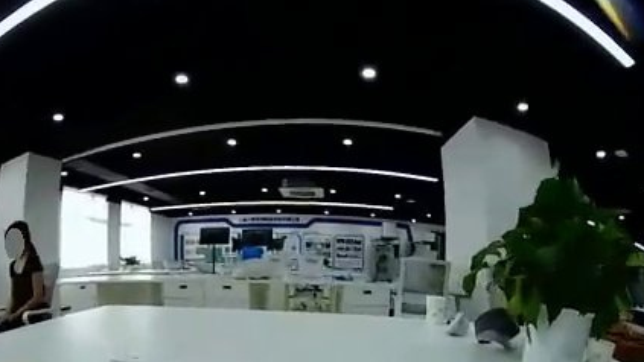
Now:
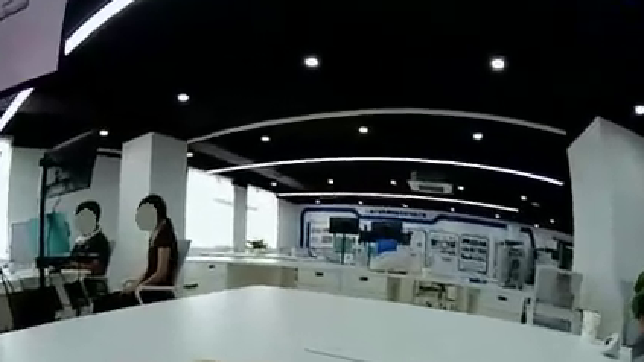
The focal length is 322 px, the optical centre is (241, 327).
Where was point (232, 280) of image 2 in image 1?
[99, 300]
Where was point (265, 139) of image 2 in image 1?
[137, 155]
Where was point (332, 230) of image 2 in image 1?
[203, 241]
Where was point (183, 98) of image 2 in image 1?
[58, 117]
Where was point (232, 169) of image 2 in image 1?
[105, 186]
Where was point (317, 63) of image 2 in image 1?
[187, 79]
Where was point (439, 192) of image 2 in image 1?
[311, 196]
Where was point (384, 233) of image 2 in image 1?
[250, 241]
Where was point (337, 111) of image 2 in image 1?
[207, 125]
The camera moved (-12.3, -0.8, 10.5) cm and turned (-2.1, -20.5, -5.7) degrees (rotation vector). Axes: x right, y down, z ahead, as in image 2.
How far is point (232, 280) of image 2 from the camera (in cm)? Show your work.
Same point in image 1: (99, 300)
Lens distortion: too large to triangulate
Estimated depth ~ 337.2 cm
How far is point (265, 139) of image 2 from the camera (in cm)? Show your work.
Same point in image 1: (137, 155)
Lens distortion: too large to triangulate
Estimated depth ~ 465.2 cm
